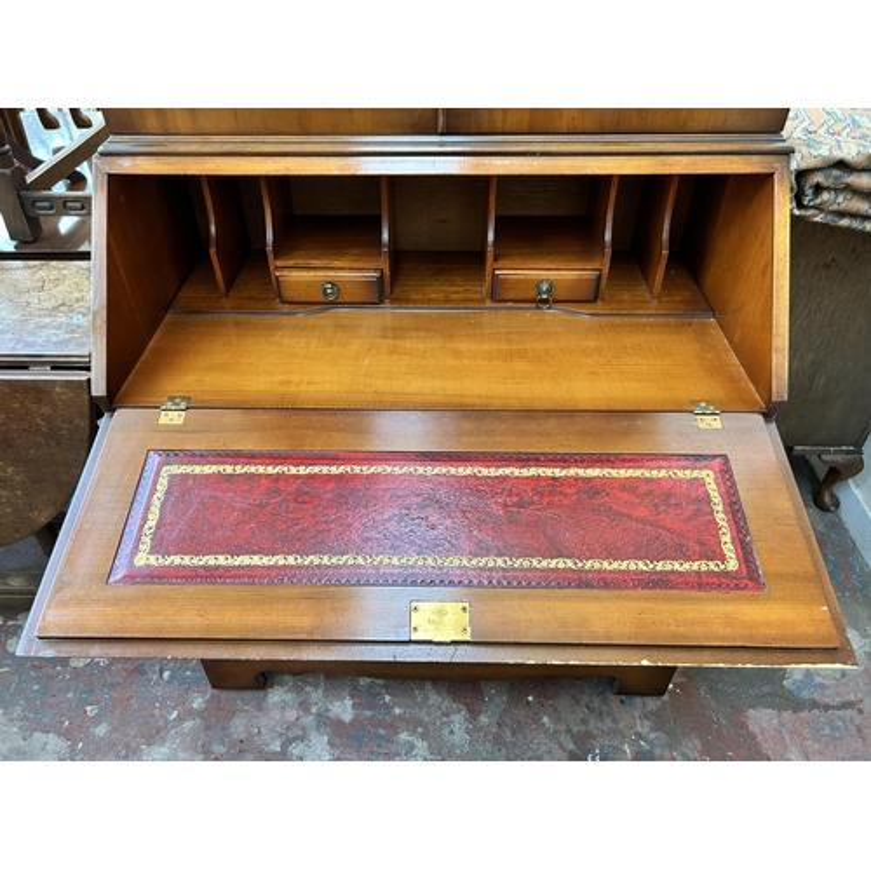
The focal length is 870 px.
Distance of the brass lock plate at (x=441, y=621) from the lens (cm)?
~83 cm

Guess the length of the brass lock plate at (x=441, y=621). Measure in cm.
~5 cm

